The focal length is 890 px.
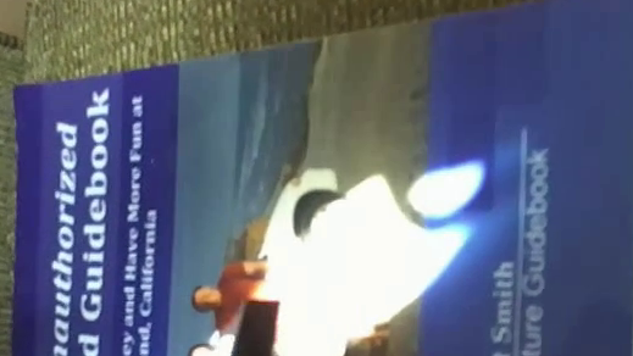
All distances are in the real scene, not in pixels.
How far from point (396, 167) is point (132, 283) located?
0.101 m

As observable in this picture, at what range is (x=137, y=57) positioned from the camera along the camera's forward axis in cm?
29.7

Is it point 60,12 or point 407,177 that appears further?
point 60,12

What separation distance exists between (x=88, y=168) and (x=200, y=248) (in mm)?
59

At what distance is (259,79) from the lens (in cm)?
25.1

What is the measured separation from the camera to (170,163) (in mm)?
270

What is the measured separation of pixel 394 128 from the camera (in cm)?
22.0

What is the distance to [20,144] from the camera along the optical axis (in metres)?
0.318

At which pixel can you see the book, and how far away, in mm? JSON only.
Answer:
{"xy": [371, 126], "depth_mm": 225}

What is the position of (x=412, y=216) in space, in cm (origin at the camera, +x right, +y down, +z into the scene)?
(2.3, 0.9, 21.3)

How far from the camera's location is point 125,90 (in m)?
0.286

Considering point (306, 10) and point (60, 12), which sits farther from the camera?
point (60, 12)

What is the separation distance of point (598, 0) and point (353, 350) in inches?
3.90

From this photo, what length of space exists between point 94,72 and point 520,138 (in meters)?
0.169

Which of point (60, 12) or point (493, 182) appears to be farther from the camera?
point (60, 12)

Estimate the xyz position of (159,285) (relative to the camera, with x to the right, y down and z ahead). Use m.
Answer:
(-0.047, 0.032, 0.267)

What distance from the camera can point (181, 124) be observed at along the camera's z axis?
0.269m

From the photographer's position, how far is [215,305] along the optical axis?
25.1 centimetres
